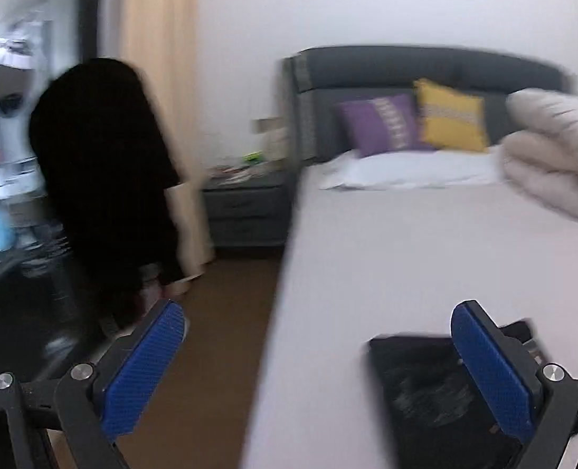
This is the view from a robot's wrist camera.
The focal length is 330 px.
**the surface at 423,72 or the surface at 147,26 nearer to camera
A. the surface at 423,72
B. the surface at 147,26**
B.

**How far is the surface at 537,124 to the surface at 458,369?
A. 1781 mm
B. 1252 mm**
B.

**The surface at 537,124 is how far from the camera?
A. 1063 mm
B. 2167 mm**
A.

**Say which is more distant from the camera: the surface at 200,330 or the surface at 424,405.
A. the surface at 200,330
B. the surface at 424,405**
A.

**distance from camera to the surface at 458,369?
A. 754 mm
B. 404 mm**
B.

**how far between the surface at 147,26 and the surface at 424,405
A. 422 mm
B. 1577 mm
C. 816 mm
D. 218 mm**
B.

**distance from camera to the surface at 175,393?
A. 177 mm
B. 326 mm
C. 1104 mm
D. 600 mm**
C.

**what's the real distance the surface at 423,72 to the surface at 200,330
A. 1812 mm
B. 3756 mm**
A.

